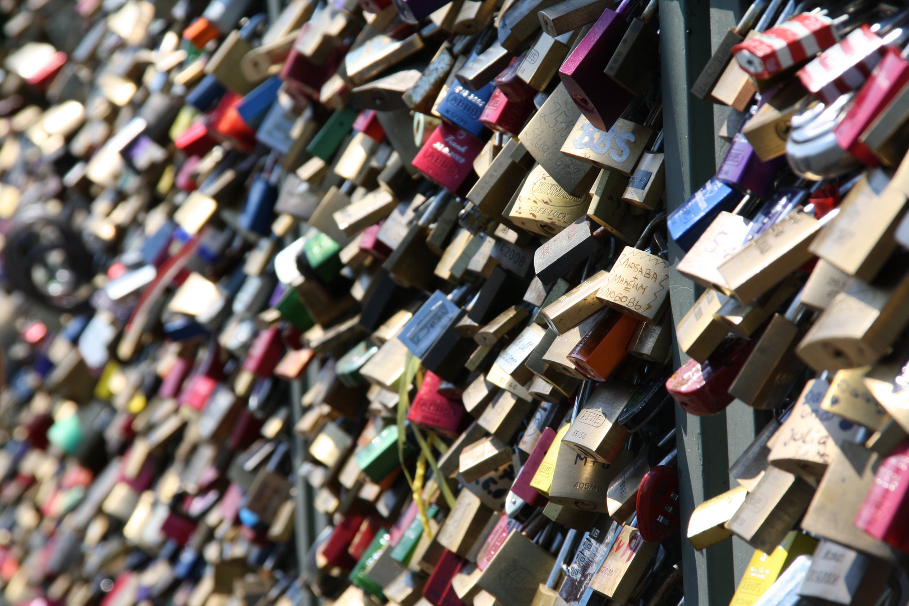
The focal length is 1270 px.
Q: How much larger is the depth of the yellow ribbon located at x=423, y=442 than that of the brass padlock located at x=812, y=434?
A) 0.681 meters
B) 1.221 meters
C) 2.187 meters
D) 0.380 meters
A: D
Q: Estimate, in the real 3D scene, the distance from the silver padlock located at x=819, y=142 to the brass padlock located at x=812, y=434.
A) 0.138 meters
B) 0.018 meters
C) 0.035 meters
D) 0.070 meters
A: A
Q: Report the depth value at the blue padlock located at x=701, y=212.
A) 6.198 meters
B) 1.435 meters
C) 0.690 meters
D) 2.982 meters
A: C
